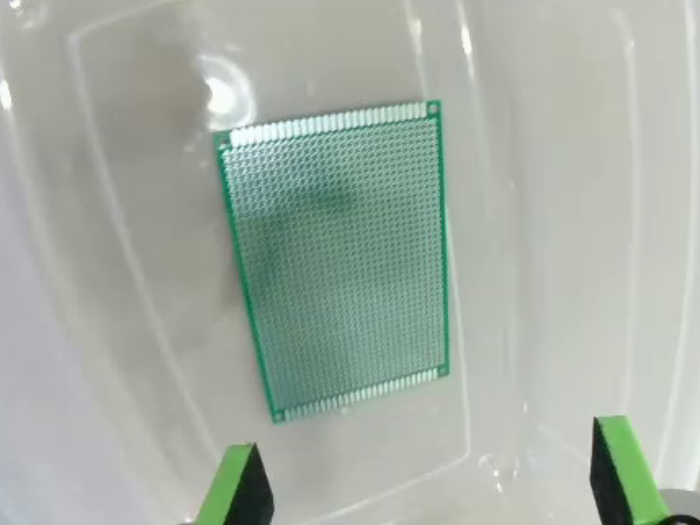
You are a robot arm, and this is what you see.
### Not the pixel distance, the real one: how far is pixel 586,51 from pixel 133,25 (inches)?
Approx. 5.5 inches

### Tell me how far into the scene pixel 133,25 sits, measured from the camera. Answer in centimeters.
Approx. 16.7 centimeters

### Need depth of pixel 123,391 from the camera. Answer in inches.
Approx. 8.3 inches

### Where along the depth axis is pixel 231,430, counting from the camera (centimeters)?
Approx. 23.3 centimeters

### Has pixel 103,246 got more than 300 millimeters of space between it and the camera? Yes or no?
No

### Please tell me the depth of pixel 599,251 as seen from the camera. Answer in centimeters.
Approx. 19.8 centimeters

